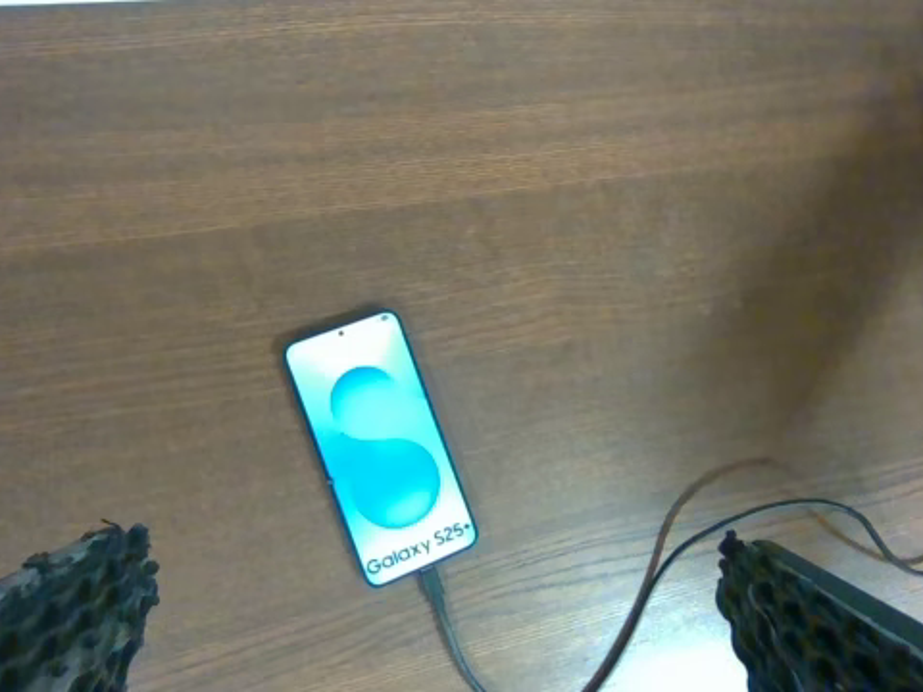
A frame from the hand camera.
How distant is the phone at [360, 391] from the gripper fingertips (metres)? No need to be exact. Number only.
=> 0.29
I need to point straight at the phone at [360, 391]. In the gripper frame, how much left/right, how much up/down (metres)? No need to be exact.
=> left by 0.05 / down by 0.12
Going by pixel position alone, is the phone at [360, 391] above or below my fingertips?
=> above
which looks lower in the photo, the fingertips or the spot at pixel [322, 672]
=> the spot at pixel [322, 672]
